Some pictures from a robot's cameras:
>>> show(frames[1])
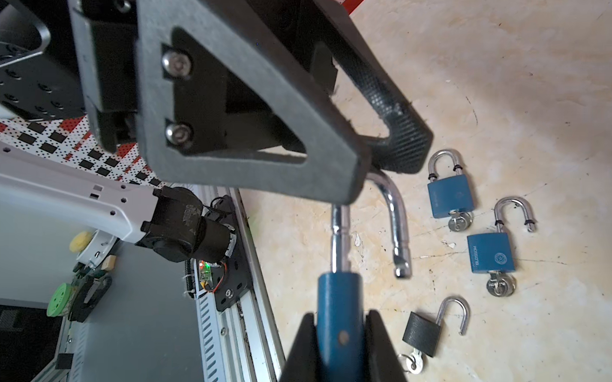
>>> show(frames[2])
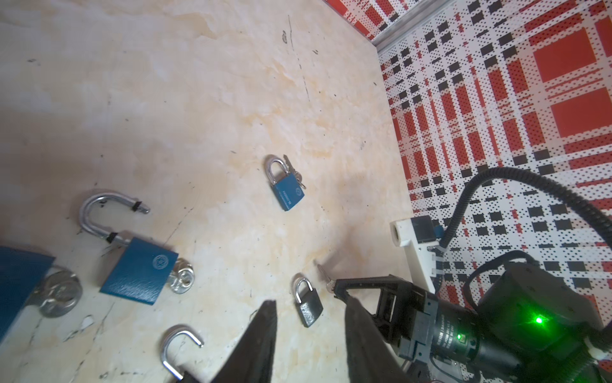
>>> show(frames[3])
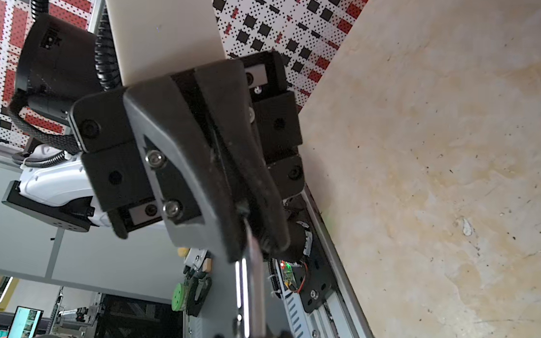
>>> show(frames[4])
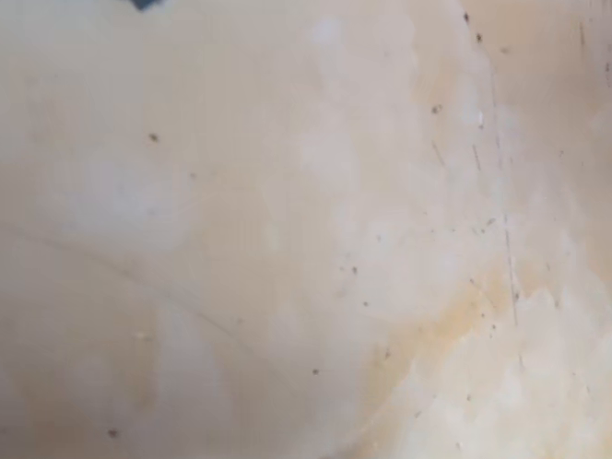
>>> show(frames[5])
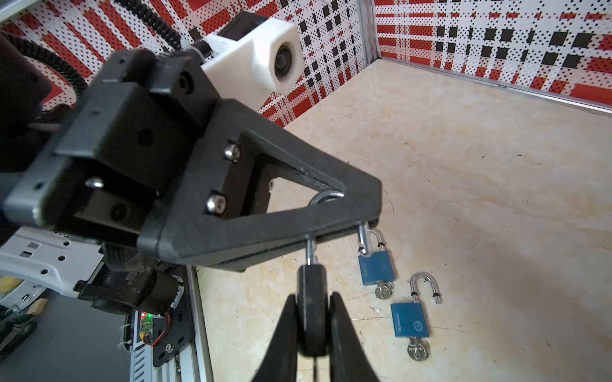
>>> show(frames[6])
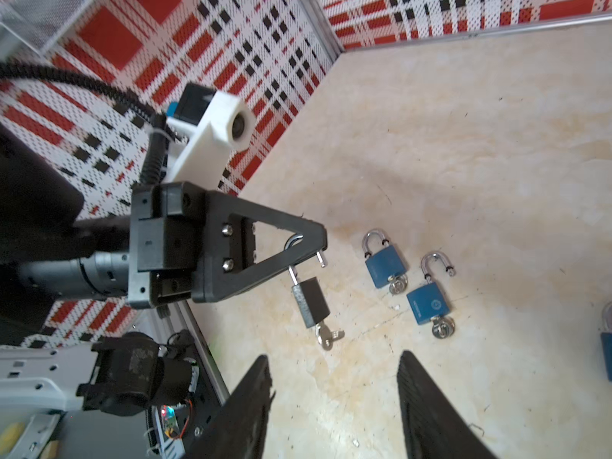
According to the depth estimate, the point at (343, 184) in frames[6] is 0.465 metres from the camera.
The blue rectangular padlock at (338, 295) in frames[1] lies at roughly 0.078 metres from the camera.
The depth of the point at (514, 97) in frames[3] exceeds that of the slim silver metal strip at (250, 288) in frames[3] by 0.263 metres.
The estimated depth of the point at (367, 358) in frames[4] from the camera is 0.117 metres.
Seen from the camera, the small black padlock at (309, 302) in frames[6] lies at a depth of 0.176 metres.
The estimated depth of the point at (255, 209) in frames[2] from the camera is 0.249 metres.
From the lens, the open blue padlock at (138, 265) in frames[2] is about 0.157 metres away.
